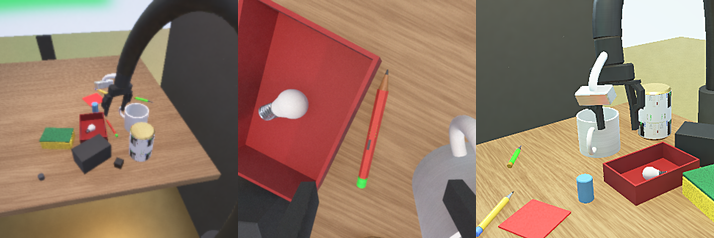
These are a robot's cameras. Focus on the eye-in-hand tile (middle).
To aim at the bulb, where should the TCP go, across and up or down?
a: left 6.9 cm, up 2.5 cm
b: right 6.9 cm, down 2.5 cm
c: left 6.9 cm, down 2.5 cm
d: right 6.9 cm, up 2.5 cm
a
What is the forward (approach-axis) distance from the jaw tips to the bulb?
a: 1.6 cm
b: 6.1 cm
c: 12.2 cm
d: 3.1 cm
b
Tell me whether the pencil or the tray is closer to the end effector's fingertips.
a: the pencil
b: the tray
a
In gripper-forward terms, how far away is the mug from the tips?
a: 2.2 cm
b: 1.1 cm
a
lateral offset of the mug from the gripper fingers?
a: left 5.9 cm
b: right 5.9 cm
b
